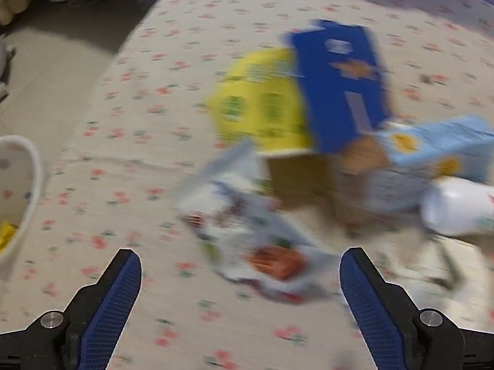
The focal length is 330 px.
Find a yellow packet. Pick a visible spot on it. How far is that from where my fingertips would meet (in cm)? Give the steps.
Where the fingertips would meet: pixel (244, 259), depth ~ 12.9 cm
Yellow packet: pixel (258, 100), depth ~ 20.3 cm
Forward = object depth - fingertip depth = 20.3 - 12.9 = 7.4 cm
Right of the fingertips ~ 0.9 cm
Down from the fingertips ~ -8.0 cm
Distance = sqrt(forward**2 + right**2 + down**2) = sqrt(7.4**2 + 0.9**2 + (-8.0)**2) = 10.9 cm
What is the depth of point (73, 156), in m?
0.300
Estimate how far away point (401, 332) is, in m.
0.066
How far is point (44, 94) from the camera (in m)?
0.877
